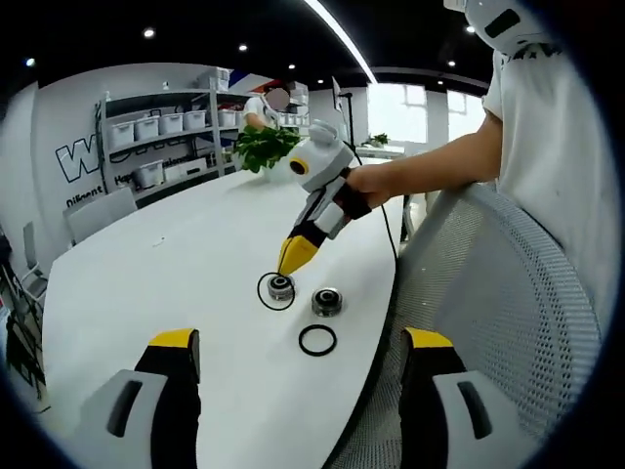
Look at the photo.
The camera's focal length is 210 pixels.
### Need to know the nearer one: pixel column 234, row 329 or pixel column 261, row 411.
Pixel column 261, row 411.

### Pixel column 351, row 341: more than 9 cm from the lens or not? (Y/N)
Y.

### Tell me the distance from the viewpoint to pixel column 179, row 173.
About 203.4 cm.

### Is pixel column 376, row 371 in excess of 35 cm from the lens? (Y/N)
N.

